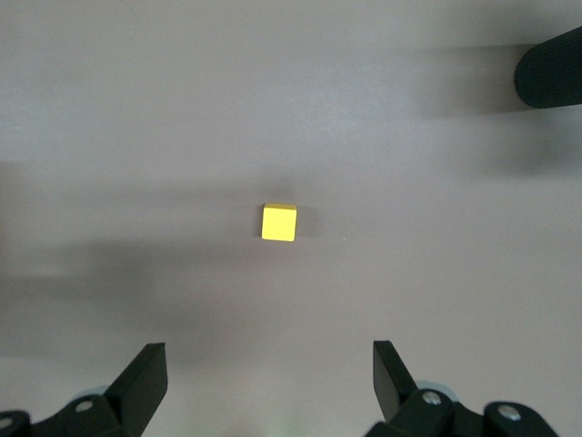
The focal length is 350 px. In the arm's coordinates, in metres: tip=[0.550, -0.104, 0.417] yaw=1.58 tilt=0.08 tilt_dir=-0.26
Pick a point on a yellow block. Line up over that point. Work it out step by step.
Yellow block: at (279, 218)
Spot straight below the gripper: (288, 211)
Error right in the picture ≈ -0.014 m
Error up in the picture ≈ -0.010 m
Picture right, in the arm's axes = (cos(yaw), sin(yaw)) = (cos(1.58), sin(1.58)) = (-0.009, 1.000)
Picture up, in the arm's axes = (-sin(yaw), cos(yaw)) = (-1.000, -0.009)
Move = error right · picture right + error up · picture up = -0.014 · (-0.009, 1.000) + (-0.010) · (-1.000, -0.009) = (0.010, -0.014) m
Goal = tip + move = (0.550, -0.104) + (0.010, -0.014) = (0.560, -0.118) m
Length of the move = √(0.010² + (-0.014)²) = 0.017 m
Already lined up (within 0.02 m)? 0.017 < 0.02, so yes
